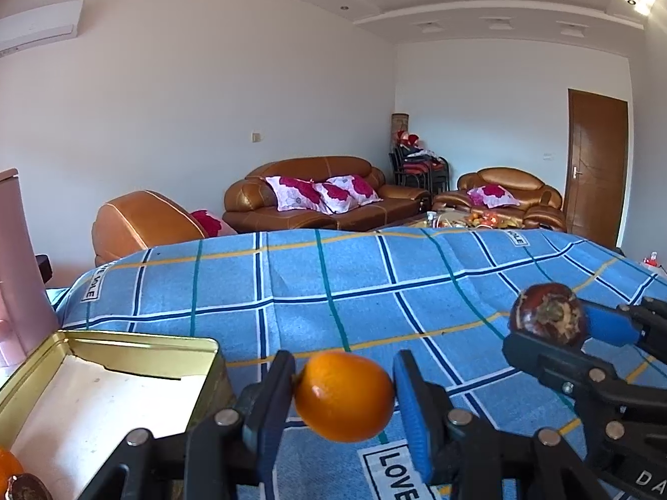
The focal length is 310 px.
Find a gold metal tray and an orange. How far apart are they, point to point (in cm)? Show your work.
Gold metal tray: at (158, 356), depth: about 21.1 cm
Orange: at (345, 392), depth: about 10.0 cm
Offset in the image plane: about 15.2 cm
Depth offset = 21.1 - 10.0 = 11.1 cm
Straight-line distance = sqrt(offset in the image plane^2 + depth offset^2) = sqrt(15.2^2 + 11.1^2) = 18.8 cm
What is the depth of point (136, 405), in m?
0.189
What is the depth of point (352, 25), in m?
2.967
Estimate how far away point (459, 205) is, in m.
3.101
